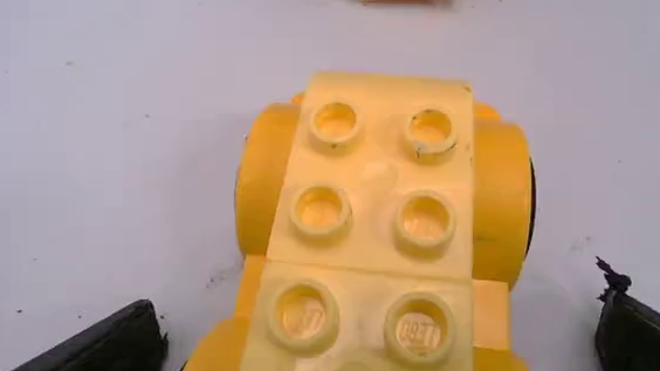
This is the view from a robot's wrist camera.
### What's the camera depth reading for the yellow brick at 378,189?
1. 7.3 centimeters
2. 30.6 centimeters
3. 3.6 centimeters
4. 15.0 centimeters
1

### The yellow brick at 378,189 — how wide is it in reality?
1. 3.0 centimeters
2. 1.7 centimeters
1

